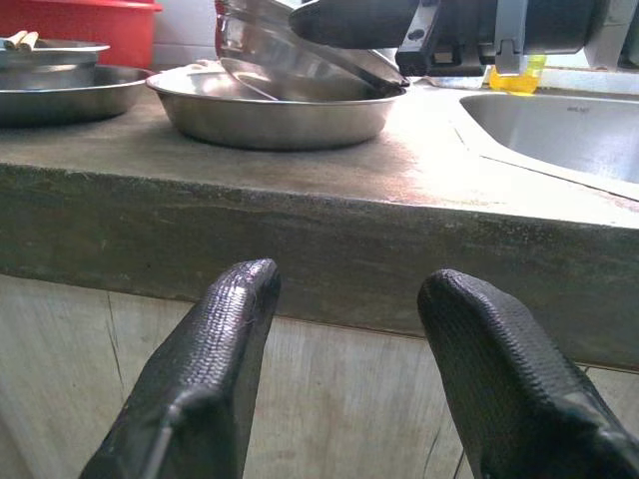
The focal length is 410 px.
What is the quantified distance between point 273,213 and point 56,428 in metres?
0.337

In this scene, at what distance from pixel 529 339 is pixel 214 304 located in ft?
0.180

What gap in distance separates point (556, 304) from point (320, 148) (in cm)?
16.5

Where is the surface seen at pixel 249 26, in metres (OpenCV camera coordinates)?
(-0.049, -0.137, 0.265)

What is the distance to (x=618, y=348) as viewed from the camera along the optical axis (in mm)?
208

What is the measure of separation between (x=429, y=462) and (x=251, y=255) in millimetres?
221

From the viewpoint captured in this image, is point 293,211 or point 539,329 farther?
point 293,211

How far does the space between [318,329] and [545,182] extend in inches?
6.34

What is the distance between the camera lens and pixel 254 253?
0.216m

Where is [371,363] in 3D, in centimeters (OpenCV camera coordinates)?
(3.2, 8.5, 26.6)

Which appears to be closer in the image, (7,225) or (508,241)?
(508,241)

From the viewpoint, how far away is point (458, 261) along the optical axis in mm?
198

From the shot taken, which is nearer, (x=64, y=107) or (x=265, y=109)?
(x=265, y=109)

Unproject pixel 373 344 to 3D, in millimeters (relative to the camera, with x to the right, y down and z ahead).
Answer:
(32, 70, 258)

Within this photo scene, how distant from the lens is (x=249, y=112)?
0.239 metres

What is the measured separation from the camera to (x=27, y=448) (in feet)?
1.301

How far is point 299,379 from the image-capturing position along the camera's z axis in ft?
0.934

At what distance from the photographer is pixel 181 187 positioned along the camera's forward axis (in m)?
0.206

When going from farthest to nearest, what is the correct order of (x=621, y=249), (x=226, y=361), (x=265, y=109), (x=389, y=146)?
(x=389, y=146) → (x=265, y=109) → (x=621, y=249) → (x=226, y=361)

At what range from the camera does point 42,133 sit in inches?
10.99

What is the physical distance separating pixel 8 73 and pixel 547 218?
33.7 centimetres

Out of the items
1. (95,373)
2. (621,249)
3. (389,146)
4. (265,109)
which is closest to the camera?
(621,249)

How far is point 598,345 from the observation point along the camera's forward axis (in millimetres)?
208
